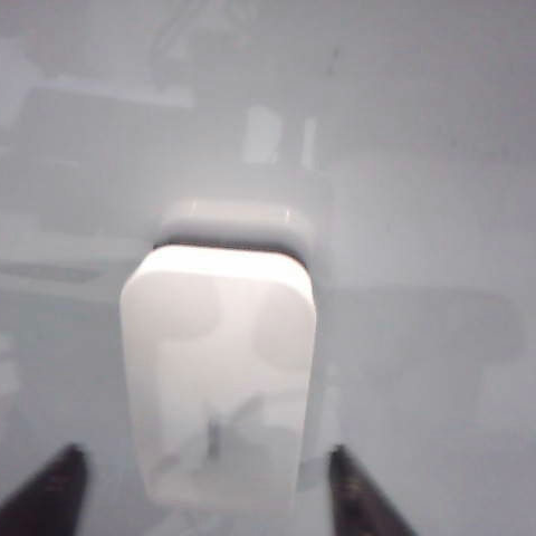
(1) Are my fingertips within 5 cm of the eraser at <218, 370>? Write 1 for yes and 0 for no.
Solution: 0
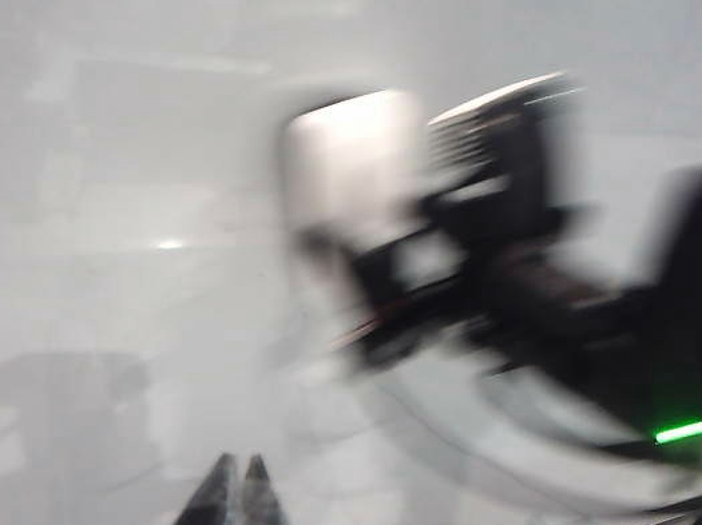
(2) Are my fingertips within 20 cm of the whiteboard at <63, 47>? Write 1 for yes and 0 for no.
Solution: 0
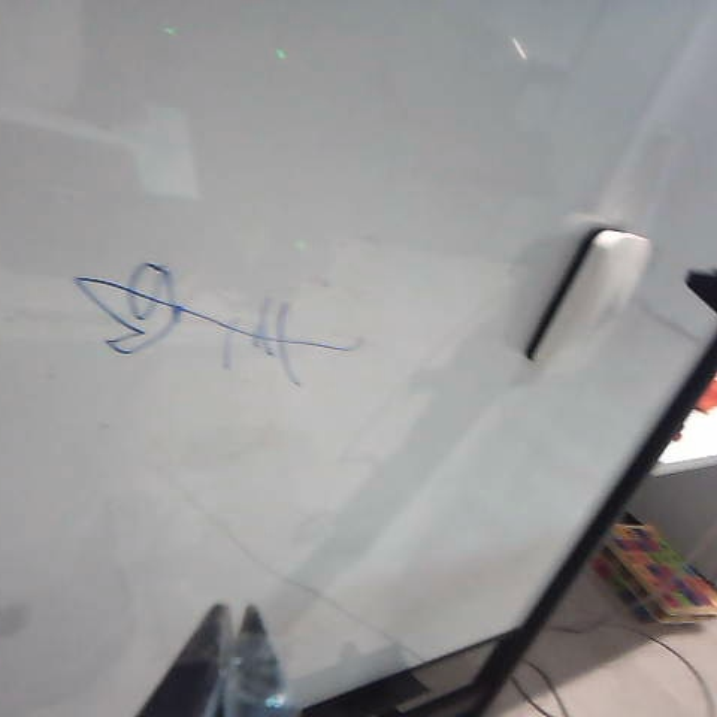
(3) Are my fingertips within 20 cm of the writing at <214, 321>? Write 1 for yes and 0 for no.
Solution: 0
